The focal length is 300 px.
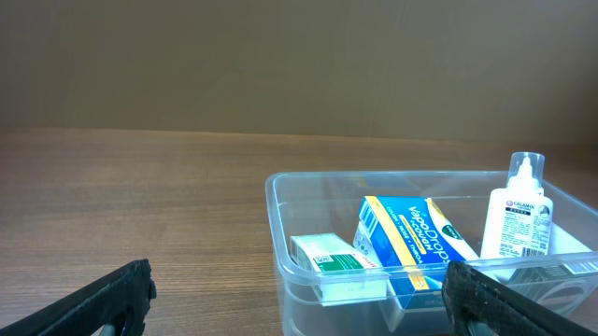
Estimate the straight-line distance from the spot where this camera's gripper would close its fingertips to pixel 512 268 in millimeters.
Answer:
204

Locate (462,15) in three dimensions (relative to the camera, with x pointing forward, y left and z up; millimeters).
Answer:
(549, -296, 280)

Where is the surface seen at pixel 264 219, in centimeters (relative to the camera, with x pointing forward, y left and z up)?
(38.8, 4.5, -6.5)

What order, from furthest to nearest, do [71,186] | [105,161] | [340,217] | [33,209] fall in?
1. [105,161]
2. [71,186]
3. [33,209]
4. [340,217]

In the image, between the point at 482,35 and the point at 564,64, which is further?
the point at 564,64

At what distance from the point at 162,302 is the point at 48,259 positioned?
0.14 m

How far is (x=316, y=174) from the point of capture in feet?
0.99

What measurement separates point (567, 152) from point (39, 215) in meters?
0.99

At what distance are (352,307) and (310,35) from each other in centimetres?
46.5

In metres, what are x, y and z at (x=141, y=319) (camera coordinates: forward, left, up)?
(0.089, 0.047, -0.045)

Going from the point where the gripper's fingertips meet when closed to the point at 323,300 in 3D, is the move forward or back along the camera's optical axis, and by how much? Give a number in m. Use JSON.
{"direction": "forward", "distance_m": 0.117}

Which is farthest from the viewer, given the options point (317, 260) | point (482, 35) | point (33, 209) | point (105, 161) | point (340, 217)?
point (482, 35)

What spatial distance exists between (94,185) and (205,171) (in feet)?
0.50

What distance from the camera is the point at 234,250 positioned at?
338 mm

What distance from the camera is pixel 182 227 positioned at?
363mm

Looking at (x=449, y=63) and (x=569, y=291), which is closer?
(x=569, y=291)

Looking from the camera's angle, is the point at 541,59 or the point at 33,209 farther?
the point at 541,59

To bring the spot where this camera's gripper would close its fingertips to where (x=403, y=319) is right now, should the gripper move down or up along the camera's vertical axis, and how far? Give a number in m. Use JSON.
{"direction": "down", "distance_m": 0.086}

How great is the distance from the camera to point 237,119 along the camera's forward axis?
1.989ft

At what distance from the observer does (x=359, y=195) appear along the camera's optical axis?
319 millimetres

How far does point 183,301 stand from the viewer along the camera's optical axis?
0.908ft

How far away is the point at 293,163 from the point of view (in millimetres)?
527

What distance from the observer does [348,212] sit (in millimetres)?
329

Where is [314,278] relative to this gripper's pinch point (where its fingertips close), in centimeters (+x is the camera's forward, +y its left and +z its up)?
(10.2, -1.0, -3.8)

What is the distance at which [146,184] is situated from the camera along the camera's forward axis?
43.7 cm

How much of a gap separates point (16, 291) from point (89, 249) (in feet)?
0.21

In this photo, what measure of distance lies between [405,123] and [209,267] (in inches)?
20.04
